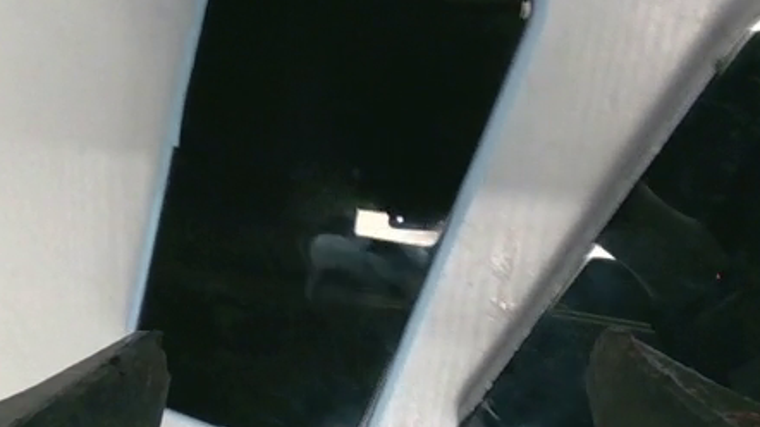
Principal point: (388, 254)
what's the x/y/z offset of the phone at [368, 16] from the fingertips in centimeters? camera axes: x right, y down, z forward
-0.1, -6.8, 1.6

